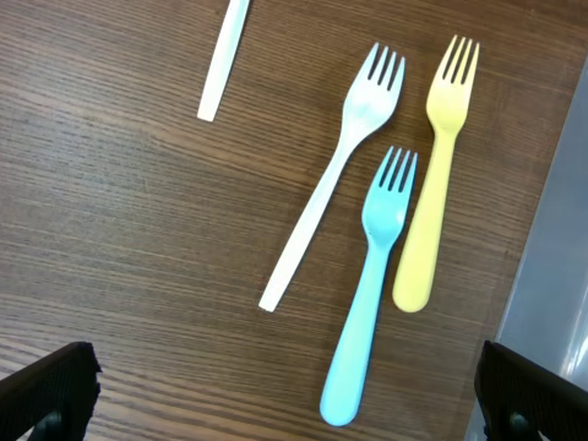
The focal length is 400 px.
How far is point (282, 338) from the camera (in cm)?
22.4
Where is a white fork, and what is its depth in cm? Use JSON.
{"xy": [374, 93], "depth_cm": 22.0}
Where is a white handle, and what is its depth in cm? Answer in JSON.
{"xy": [308, 222], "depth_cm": 22.6}
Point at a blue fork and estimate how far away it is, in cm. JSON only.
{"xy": [387, 201], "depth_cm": 22.8}
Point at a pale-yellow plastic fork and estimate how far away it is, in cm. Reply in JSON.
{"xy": [452, 83], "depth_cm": 23.3}
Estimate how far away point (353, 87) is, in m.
0.221
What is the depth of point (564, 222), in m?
0.246
